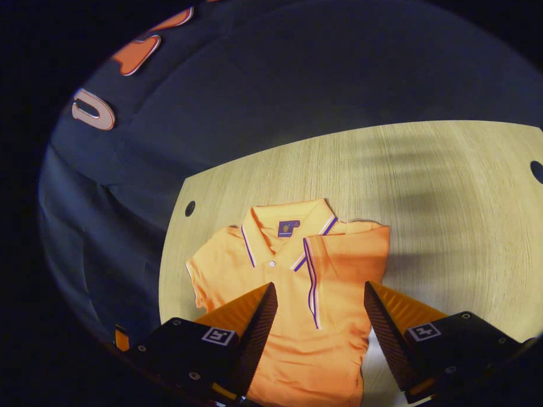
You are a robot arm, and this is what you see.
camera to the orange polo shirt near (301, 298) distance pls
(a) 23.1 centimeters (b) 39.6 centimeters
a
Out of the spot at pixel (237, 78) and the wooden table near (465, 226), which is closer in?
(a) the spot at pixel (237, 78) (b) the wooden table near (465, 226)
b
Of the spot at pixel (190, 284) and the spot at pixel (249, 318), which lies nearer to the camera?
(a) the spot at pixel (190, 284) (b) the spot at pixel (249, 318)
b
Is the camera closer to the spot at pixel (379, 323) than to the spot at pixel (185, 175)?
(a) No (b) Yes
b
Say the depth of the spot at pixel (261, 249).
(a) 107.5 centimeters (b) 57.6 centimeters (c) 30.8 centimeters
c
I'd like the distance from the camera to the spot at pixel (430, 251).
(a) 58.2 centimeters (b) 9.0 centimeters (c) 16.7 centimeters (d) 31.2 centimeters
c
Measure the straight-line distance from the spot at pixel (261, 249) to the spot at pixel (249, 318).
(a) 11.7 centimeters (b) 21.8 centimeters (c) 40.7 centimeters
b
